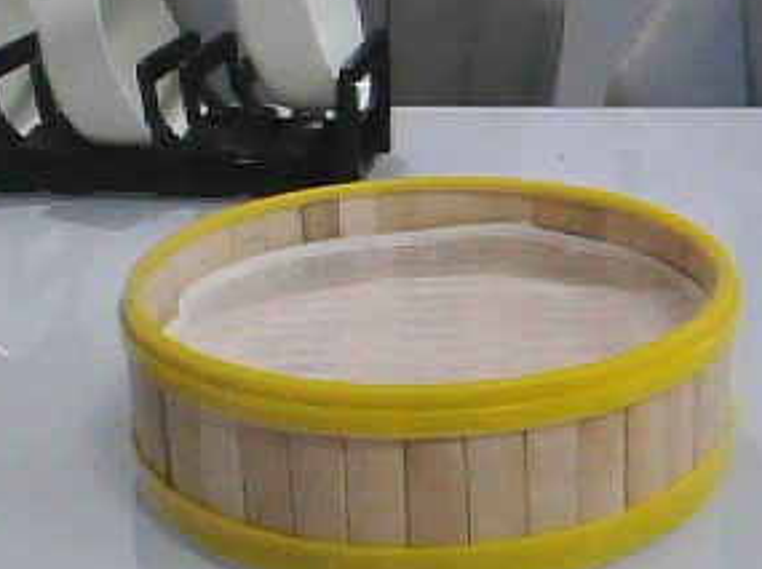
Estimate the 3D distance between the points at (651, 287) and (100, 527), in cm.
23.2
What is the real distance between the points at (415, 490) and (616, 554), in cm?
7.2
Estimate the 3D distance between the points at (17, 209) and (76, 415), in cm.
29.3
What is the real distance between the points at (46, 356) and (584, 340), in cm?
23.9
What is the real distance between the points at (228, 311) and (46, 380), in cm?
9.2
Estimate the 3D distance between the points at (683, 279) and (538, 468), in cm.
15.2
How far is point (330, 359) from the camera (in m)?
0.492
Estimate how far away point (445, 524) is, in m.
0.392
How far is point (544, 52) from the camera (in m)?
1.423
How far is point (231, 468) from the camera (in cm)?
40.2
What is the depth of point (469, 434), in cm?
38.3
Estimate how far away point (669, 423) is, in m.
0.417
